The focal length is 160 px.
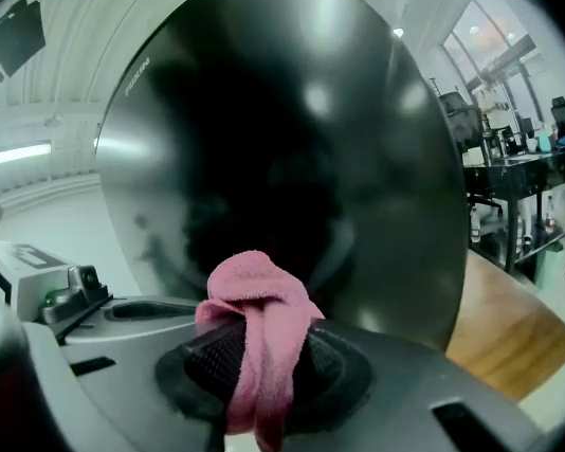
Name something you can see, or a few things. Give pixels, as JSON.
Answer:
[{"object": "pink cloth", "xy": [251, 286]}]

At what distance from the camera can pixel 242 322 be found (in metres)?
0.087

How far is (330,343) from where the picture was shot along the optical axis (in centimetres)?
6.9

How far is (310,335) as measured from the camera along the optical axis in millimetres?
78

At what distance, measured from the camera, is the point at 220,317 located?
0.089 m
